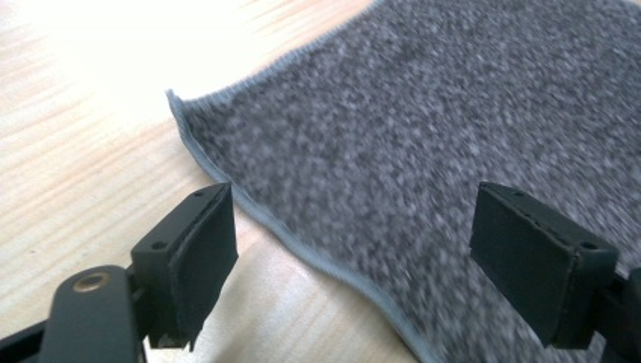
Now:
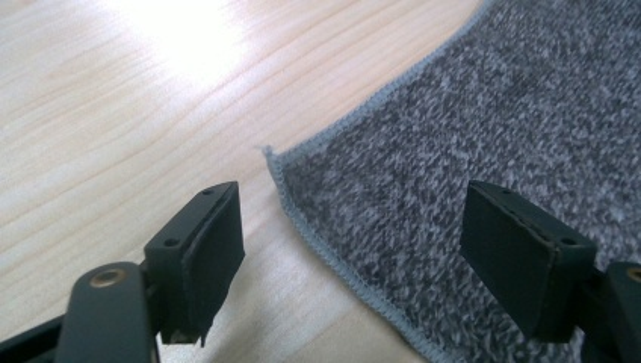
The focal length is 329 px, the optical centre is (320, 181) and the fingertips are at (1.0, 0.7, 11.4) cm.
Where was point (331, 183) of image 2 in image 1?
[233, 127]
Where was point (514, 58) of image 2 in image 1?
[406, 31]
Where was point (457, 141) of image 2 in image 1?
[348, 95]
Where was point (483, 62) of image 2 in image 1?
[376, 33]
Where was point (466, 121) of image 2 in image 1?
[358, 80]
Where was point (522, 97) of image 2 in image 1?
[409, 62]
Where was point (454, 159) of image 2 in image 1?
[344, 109]
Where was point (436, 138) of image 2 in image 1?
[330, 92]
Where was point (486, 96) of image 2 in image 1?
[377, 60]
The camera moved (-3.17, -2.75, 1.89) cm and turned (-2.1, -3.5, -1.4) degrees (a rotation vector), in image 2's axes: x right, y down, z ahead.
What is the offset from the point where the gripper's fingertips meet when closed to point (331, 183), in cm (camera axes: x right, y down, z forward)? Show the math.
Same point in image 1: (233, 127)
Lens distortion: small
Without the rotation = (233, 127) rotated by (2.1, 3.5, 1.4) degrees = (255, 114)
Disparity in x = 255 - 331 = -76 px
Pixels from centre = 255 - 320 = -65 px
Depth = (focal length · move right - pixels from centre · move ahead) / disparity = (329 · (-3.17) - (-65) · 1.89) / (-76) = (-1042.93 - (-122.85)) / (-76) = -920.08 / (-76) = 12.1 cm
Right of the camera = (x - centre x) · depth / focal length = (331 - 320) · 12.1 / 329 = 0.4 cm
Down from the camera = (y - centre y) · depth / focal length = (183 - 181) · 12.1 / 329 = 0.1 cm
From the fingertips = (right, down, depth) - fingertips = (0.4, 0.1, 12.1) - (1.0, 0.7, 11.4) = (-0.6, -0.6, 0.7) cm
Is that point where the fingertips would close? maybe
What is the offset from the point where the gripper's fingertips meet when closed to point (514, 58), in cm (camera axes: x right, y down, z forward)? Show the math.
Same point in image 1: (406, 31)
Lens distortion: small
Without the rotation = (406, 31) rotated by (2.1, 3.5, 1.4) degrees = (434, 16)
Disparity in x = 434 - 514 = -80 px
Pixels from centre = 434 - 320 = 114 px
Depth = (focal length · move right - pixels from centre · move ahead) / disparity = (329 · (-3.17) - 114 · 1.89) / (-80) = (-1042.93 - 215.46) / (-80) = -1258.39 / (-80) = 15.7 cm
Right of the camera = (x - centre x) · depth / focal length = (514 - 320) · 15.7 / 329 = 9.3 cm
Down from the camera = (y - centre y) · depth / focal length = (58 - 181) · 15.7 / 329 = -5.9 cm
From the fingertips = (right, down, depth) - fingertips = (9.3, -5.9, 15.7) - (1.0, 0.7, 11.4) = (8.3, -6.6, 4.3) cm
Is that point where the fingertips would close? no
